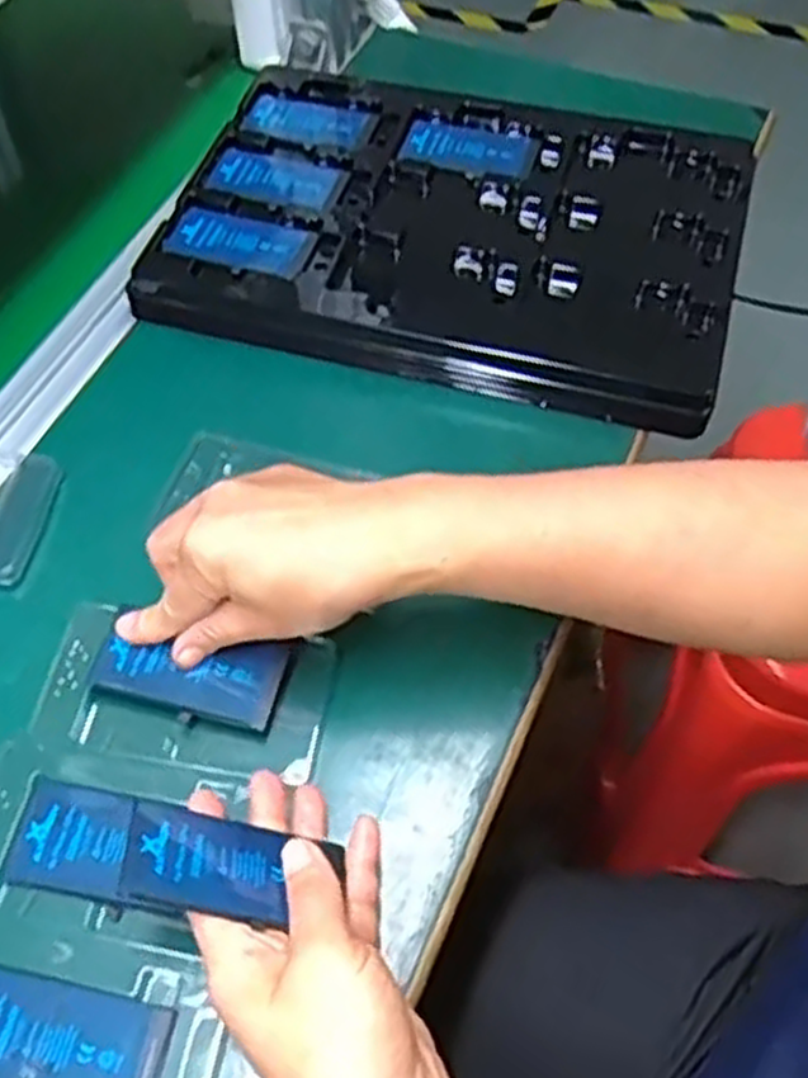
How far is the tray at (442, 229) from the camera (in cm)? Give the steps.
Edge pixels: (133, 264), (723, 363)
Actual size ≈ 36.2 cm
Size in pixels = √((723 - 133)² + (363 - 264)²) = 598 px
Focal length ≈ 1010 px
Depth = focal length × actual size / size in pixels = 1010 × 36.2 / 598 = 61.1 cm
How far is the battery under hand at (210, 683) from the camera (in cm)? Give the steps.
Edge pixels: (102, 646), (280, 690)
Actual size ≈ 8.3 cm
Size in pixels = √((280 - 102)² + (690 - 646)²) = 183 px
Depth = focal length × actual size / size in pixels = 1010 × 8.3 / 183 = 45.8 cm
